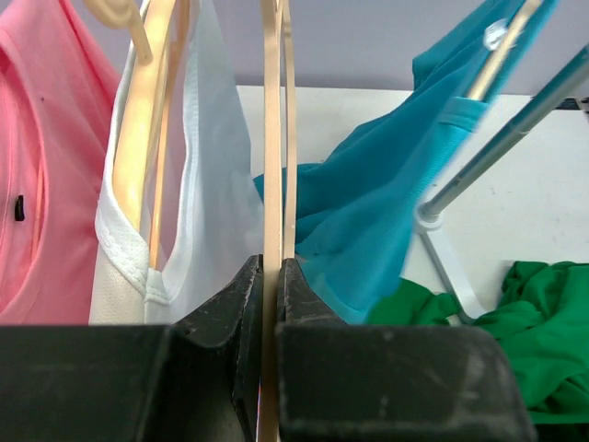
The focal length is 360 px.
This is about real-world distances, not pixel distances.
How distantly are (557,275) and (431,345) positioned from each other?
635mm

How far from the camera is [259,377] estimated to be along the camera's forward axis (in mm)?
105

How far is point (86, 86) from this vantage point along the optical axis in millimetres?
334

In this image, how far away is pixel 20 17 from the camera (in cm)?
24.3

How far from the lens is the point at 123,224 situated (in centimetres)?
13.5

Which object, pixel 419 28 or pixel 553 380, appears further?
pixel 419 28

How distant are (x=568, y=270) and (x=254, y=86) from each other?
0.61m

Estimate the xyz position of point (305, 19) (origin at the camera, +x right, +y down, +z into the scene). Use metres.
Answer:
(0.028, -0.329, 0.577)

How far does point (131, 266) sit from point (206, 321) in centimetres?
6.8

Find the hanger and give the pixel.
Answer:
(271, 137)

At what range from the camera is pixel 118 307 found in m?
0.13

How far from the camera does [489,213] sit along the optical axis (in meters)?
0.64

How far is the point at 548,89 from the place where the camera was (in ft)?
1.10

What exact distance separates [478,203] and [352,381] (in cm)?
70.4

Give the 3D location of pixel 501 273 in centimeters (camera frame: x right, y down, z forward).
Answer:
(35.6, 8.3, 59.7)

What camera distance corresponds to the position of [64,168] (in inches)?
10.78

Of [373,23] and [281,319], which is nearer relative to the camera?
[281,319]

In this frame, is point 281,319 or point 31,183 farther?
point 31,183
